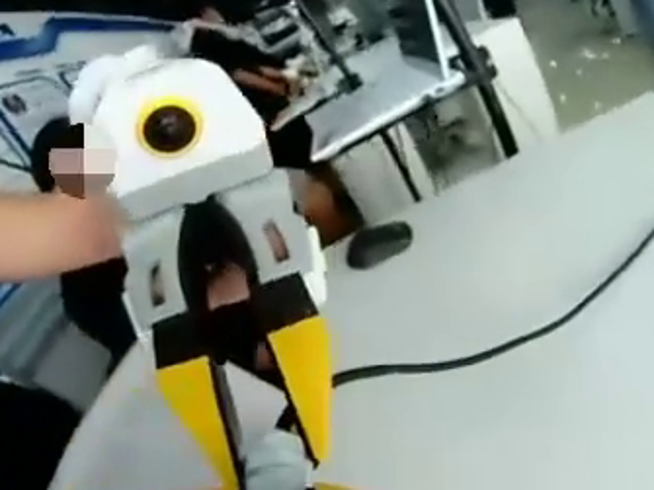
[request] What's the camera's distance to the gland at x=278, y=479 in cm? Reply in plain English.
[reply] It's roughly 10 cm from the lens.
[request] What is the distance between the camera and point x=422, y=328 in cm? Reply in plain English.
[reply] It's about 41 cm away.
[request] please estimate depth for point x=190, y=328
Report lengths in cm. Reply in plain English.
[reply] About 15 cm.
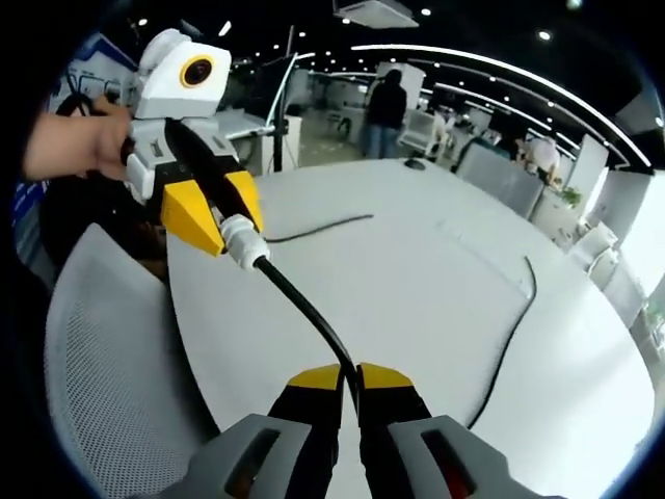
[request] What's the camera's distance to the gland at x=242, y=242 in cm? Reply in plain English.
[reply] It's roughly 10 cm from the lens.
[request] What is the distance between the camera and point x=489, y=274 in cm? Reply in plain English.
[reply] It's about 41 cm away.
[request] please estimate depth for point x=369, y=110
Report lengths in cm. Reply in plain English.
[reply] About 254 cm.
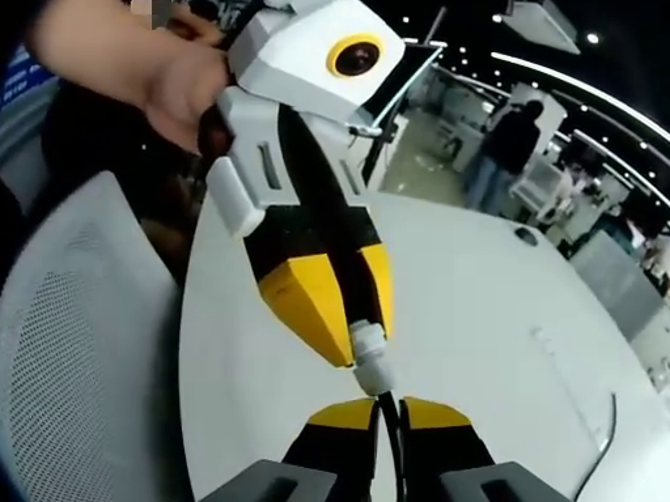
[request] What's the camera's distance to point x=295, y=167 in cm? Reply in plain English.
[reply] It's roughly 13 cm from the lens.
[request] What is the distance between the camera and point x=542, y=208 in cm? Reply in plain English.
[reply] It's about 219 cm away.
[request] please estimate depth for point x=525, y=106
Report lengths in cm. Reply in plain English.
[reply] About 205 cm.
